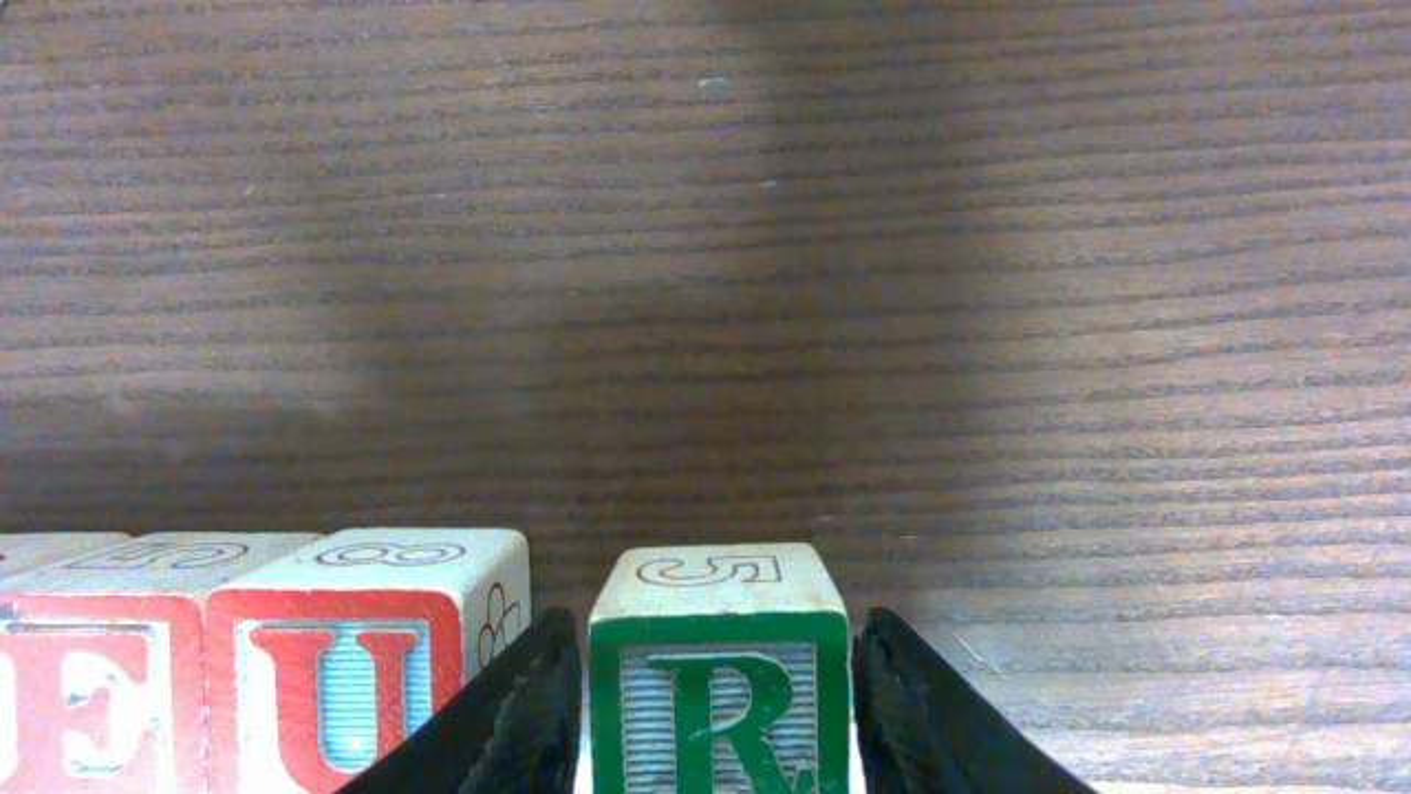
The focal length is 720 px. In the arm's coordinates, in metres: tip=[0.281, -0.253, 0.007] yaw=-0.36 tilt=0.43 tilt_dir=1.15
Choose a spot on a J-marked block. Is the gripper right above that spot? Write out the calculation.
J-marked block: at (717, 625)
Going straight down, the gripper lands at: (704, 651)
Offset right in the picture ≈ 0.001 m
Offset up in the picture ≈ 0.010 m
Picture right, in the arm's axes = (cos(yaw), sin(yaw)) = (cos(-0.36), sin(-0.36)) = (0.936, -0.352)
Picture up, in the arm's axes = (-sin(yaw), cos(yaw)) = (0.352, 0.936)
Move = offset right * picture right + offset up * picture up = 0.001 * (0.936, -0.352) + 0.010 * (0.352, 0.936) = (0.004, 0.009) m
Goal = tip + move = (0.281, -0.253) + (0.004, 0.009) = (0.285, -0.244) m
Length of the move = sqrt(0.004^2 + 0.009^2) = 0.010 m
Lined up (within 0.02 m)? 0.010 < 0.02, so yes
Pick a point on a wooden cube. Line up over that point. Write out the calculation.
Wooden cube: at (356, 631)
Going straight down, the gripper lands at: (704, 651)
Offset right in the picture ≈ -0.040 m
Offset up in the picture ≈ 0.007 m
Picture right, in the arm's axes = (cos(yaw), sin(yaw)) = (cos(-0.36), sin(-0.36)) = (0.936, -0.352)
Picture up, in the arm's axes = (-sin(yaw), cos(yaw)) = (0.352, 0.936)
Move = offset right * picture right + offset up * picture up = -0.040 * (0.936, -0.352) + 0.007 * (0.352, 0.936) = (-0.035, 0.021) m
Goal = tip + move = (0.281, -0.253) + (-0.035, 0.021) = (0.246, -0.232) m
Length of the move = sqrt((-0.035)^2 + 0.021^2) = 0.041 m
Lined up to begin with (within 0.02 m)? 0.041 >= 0.02, so no
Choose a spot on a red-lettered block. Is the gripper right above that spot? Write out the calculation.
Red-lettered block: at (100, 609)
Going straight down, the gripper lands at: (704, 651)
Offset right in the picture ≈ -0.070 m
Offset up in the picture ≈ 0.009 m
Picture right, in the arm's axes = (cos(yaw), sin(yaw)) = (cos(-0.36), sin(-0.36)) = (0.936, -0.352)
Picture up, in the arm's axes = (-sin(yaw), cos(yaw)) = (0.352, 0.936)
Move = offset right * picture right + offset up * picture up = -0.070 * (0.936, -0.352) + 0.009 * (0.352, 0.936) = (-0.062, 0.033) m
Goal = tip + move = (0.281, -0.253) + (-0.062, 0.033) = (0.219, -0.220) m
Length of the move = sqrt((-0.062)^2 + 0.033^2) = 0.070 m
Lined up (within 0.02 m)? 0.070 >= 0.02, so no
